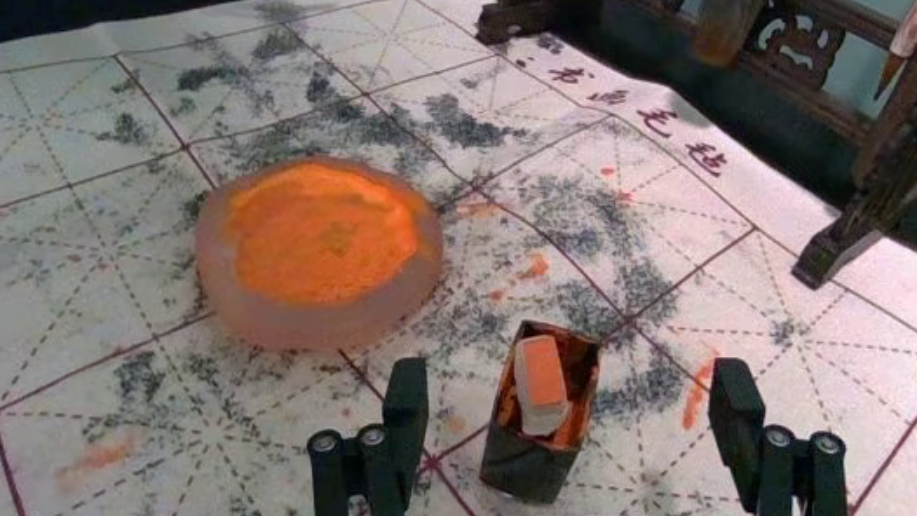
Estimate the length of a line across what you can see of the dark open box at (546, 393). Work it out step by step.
Physical size ≈ 5.4 cm
Edge pixels: (520, 499), (562, 329)
Size in the image = √((562 − 520)² + (499 − 329)²) = 175 px
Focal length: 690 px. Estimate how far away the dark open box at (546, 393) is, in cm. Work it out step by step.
Depth = focal length × physical size / size in the image = 690 × 5.4 / 175 = 21.3 cm
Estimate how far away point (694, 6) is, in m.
0.436
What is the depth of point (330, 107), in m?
0.371
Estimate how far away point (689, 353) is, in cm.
27.1
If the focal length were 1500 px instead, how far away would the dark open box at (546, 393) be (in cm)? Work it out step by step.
Depth = focal length × physical size / size in the image = 1500 × 5.4 / 175 = 46.3 cm
